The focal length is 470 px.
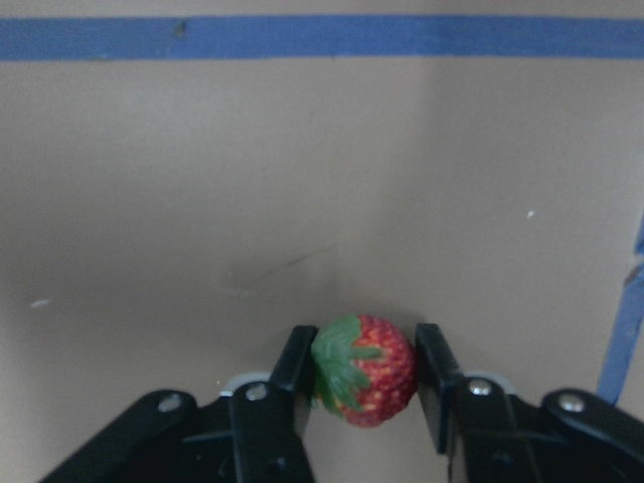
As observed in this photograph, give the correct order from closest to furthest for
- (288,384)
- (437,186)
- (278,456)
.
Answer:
(278,456) < (288,384) < (437,186)

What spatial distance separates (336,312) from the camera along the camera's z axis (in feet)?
0.49

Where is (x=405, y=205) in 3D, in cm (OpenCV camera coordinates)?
(2.2, -1.0, 13.7)

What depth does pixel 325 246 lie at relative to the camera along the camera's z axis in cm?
14.0

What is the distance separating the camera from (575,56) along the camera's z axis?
12.5cm

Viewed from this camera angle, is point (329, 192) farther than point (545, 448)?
Yes

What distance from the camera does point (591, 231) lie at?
14.3 cm

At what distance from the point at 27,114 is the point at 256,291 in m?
0.08

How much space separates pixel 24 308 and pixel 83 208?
1.53 inches

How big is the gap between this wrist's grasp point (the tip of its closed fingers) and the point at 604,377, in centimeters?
8.5

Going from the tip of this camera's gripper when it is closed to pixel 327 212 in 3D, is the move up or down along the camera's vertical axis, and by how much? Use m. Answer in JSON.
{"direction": "up", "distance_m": 0.047}

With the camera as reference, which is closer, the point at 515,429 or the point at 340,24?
the point at 515,429

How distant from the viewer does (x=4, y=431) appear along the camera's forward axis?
158 mm

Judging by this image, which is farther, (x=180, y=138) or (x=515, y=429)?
(x=180, y=138)

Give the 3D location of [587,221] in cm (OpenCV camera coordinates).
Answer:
(7.8, -0.6, 14.2)

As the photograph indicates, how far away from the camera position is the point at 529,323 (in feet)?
0.51

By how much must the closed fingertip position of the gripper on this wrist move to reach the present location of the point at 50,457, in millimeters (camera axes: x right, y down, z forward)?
(-109, 37, 4)

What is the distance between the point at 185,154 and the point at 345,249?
2.07 inches

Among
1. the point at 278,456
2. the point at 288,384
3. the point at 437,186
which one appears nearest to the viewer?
the point at 278,456

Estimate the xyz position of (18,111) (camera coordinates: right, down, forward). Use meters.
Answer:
(-0.081, -0.034, 0.122)

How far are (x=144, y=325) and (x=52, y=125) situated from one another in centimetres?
6.3

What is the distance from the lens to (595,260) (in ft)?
0.48

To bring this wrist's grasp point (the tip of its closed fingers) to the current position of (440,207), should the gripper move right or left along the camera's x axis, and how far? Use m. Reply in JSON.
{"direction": "right", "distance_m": 0.021}

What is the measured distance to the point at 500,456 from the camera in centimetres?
8.0

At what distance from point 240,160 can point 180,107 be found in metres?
0.02

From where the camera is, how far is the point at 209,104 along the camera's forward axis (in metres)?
0.12

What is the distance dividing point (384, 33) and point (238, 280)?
0.08 metres
